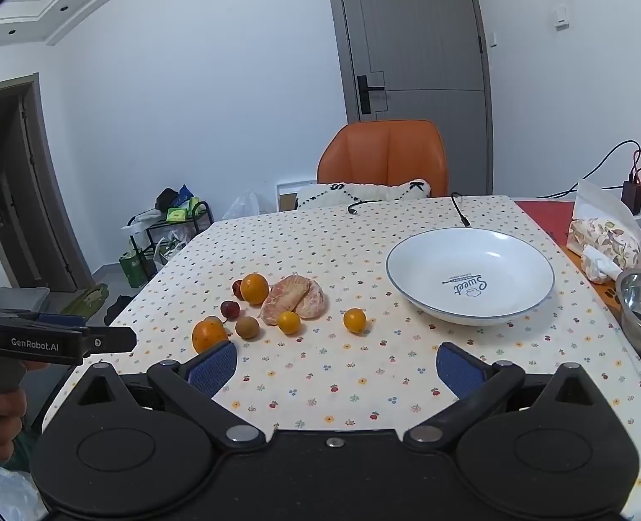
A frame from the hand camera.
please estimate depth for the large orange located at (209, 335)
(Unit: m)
0.307
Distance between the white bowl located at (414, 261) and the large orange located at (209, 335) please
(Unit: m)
0.271
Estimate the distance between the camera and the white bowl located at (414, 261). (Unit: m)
0.403
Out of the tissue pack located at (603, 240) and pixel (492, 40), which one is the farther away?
pixel (492, 40)
